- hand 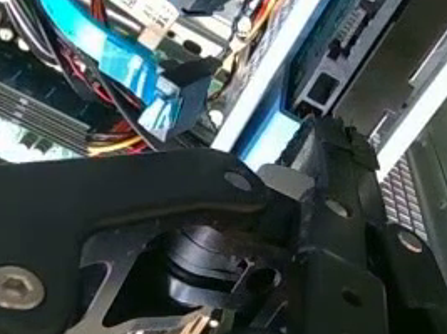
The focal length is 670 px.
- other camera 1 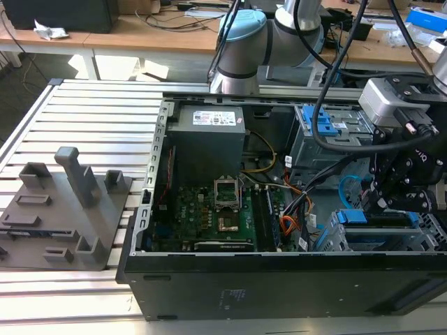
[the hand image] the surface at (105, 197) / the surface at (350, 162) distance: 7 cm.
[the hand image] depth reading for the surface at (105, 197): 9 cm.
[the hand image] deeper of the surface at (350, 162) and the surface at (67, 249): The surface at (350, 162).
